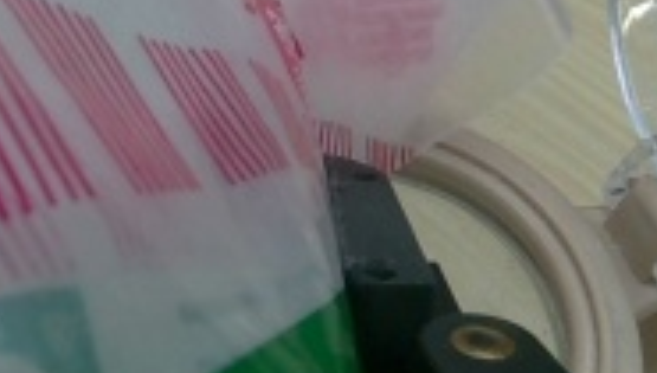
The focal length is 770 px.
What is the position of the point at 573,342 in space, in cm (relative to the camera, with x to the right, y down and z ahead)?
(3.5, 2.2, 11.6)

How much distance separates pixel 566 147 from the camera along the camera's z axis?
0.26m

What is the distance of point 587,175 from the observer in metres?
0.25

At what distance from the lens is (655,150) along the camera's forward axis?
0.400 feet

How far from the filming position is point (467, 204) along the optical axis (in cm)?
12.9

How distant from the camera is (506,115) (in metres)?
0.27

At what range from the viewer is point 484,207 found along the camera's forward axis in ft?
0.41

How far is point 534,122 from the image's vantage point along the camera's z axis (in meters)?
0.26

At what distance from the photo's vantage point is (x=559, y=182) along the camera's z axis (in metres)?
0.25

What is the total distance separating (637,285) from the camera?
12.7 cm
